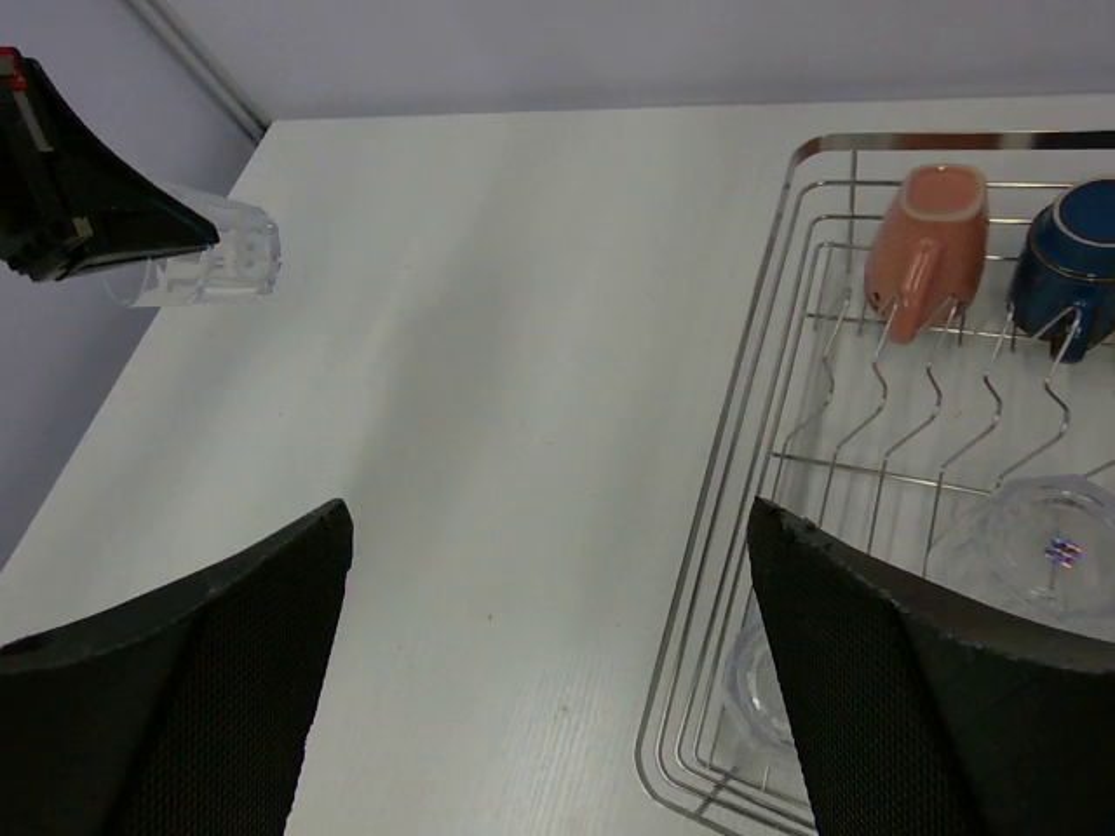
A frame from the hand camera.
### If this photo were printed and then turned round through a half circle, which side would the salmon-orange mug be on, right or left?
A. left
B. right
A

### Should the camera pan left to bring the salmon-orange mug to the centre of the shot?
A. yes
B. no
B

